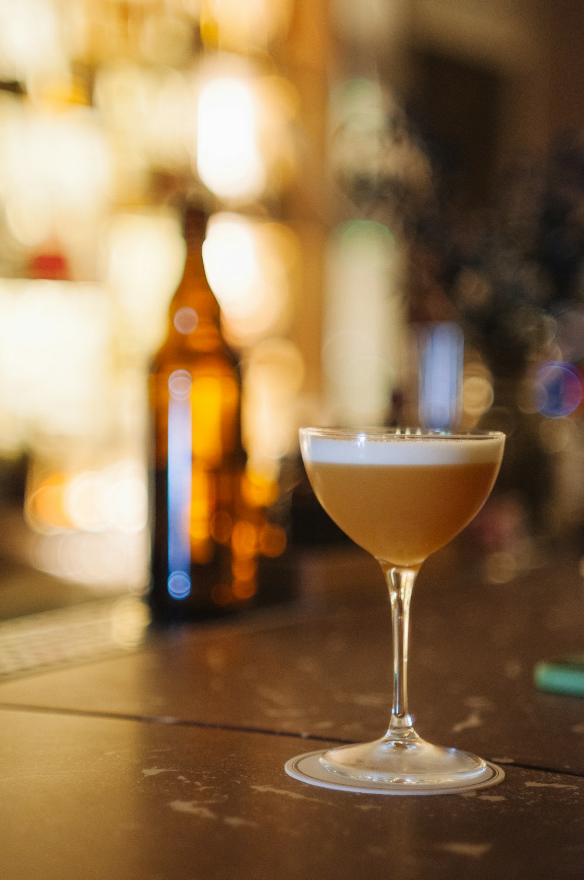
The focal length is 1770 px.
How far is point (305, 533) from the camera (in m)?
1.362
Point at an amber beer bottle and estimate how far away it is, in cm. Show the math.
Location: (199, 456)
Edge pixels: (192, 206), (202, 617)
Apparent size = √((202 - 192)² + (617 - 206)²) = 411 px
Actual size ≈ 26.5 cm
Depth = focal length × actual size / apparent size = 1770 × 26.5 / 411 = 114.1 cm
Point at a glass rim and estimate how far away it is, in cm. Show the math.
Location: (399, 434)
Edge pixels: (299, 432), (505, 436)
Apparent size = √((505 - 299)² + (436 - 432)²) = 206 px
Actual size ≈ 8.7 cm
Depth = focal length × actual size / apparent size = 1770 × 8.7 / 206 = 74.8 cm
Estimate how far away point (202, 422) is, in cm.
114.7
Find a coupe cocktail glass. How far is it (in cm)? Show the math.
Location: (399, 536)
Edge pixels: (394, 792), (402, 430)
Apparent size = √((402 - 394)² + (792 - 430)²) = 362 px
Actual size ≈ 15.2 cm
Depth = focal length × actual size / apparent size = 1770 × 15.2 / 362 = 74.3 cm
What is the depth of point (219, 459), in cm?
114.6
